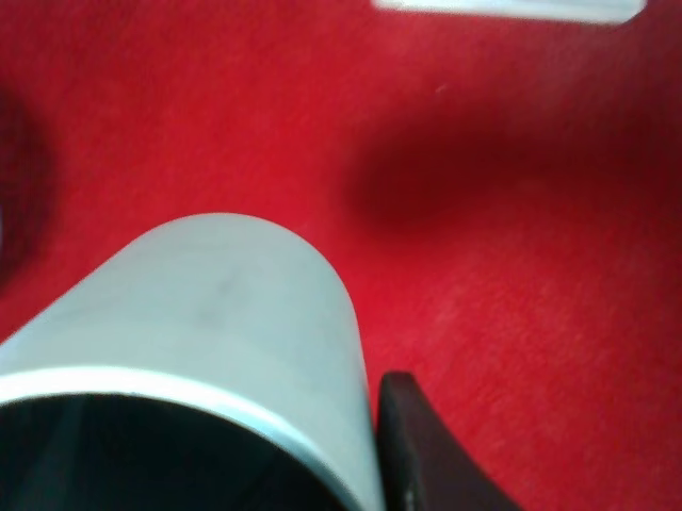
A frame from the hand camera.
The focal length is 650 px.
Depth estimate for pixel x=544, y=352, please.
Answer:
31.8 centimeters
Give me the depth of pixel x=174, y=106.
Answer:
30.8 centimeters
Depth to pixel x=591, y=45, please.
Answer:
31.1 centimeters
